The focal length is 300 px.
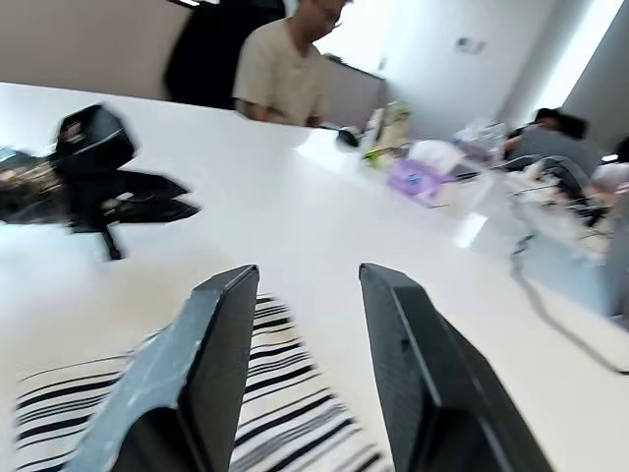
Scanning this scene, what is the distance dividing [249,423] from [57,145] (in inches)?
9.81

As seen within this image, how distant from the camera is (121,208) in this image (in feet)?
0.85

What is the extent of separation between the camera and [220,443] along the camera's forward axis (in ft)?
0.22

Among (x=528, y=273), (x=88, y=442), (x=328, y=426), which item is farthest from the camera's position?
(x=528, y=273)

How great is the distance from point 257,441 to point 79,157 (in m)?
0.24

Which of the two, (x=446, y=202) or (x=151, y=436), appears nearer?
(x=151, y=436)

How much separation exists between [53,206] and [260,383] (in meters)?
0.21

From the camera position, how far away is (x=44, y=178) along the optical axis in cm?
21.9

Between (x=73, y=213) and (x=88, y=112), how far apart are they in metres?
0.08

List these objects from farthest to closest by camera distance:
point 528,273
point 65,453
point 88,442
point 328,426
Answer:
point 528,273, point 328,426, point 65,453, point 88,442

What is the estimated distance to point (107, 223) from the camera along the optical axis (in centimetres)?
25.6

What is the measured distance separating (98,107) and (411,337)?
0.29m

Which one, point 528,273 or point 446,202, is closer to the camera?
point 528,273

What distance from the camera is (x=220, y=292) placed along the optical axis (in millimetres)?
73

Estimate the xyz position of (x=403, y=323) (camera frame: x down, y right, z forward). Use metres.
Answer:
(0.015, 0.020, 0.066)

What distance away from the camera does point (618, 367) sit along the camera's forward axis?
37.4cm

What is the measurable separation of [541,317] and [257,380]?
0.41 metres

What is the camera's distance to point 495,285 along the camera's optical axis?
17.95 inches

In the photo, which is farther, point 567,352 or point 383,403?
point 567,352

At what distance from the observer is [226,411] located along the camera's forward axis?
7.1 cm

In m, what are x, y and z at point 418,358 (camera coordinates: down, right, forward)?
(0.021, 0.021, 0.059)

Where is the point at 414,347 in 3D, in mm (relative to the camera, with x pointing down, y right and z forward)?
(19, 20, 61)

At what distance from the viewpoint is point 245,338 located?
86mm
